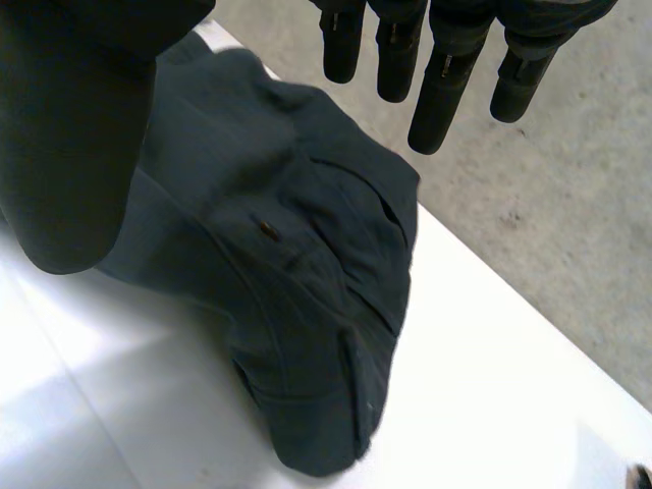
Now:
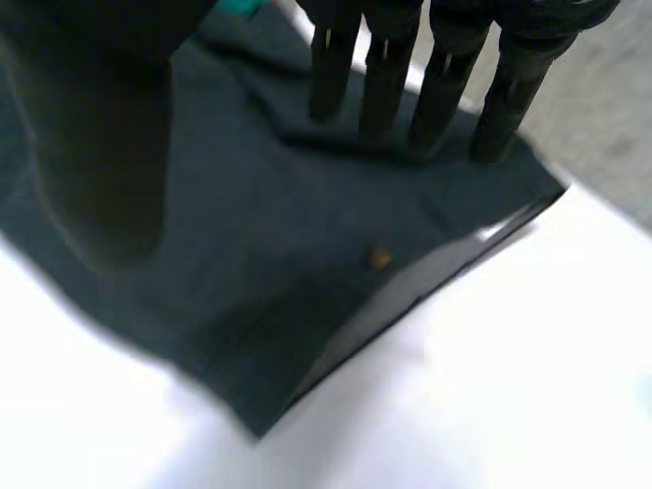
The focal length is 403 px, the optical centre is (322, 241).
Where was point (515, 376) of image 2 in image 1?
out of view
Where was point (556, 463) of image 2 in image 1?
out of view
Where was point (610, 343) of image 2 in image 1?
[512, 438]
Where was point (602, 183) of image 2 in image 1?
[496, 255]
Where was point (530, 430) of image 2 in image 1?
out of view
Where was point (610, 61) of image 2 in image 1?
[506, 136]
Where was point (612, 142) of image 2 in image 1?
[506, 214]
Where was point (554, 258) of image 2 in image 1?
[455, 333]
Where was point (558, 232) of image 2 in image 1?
[458, 304]
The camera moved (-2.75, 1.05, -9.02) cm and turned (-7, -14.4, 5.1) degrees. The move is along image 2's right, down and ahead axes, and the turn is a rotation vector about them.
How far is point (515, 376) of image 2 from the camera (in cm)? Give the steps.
In image 1: out of view, so can't triangulate
Depth ≈ 36.4 cm
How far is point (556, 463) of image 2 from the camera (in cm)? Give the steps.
In image 1: out of view, so can't triangulate
Depth ≈ 32.7 cm
